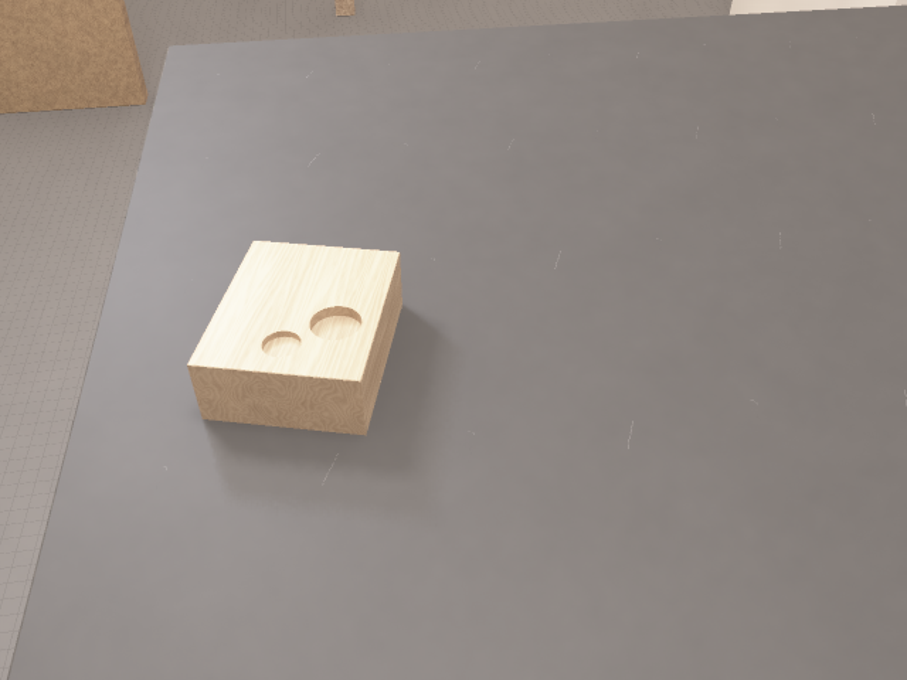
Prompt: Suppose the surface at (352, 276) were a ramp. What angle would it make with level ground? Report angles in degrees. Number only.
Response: 0

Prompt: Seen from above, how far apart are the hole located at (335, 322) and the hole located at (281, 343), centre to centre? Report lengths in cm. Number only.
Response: 3.9

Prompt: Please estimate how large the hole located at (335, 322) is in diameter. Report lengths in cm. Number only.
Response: 3.5

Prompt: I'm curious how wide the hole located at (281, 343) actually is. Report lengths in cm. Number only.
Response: 2.6

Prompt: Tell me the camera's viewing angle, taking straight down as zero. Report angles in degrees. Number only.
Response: 48

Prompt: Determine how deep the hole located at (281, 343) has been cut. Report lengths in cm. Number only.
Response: 0.5

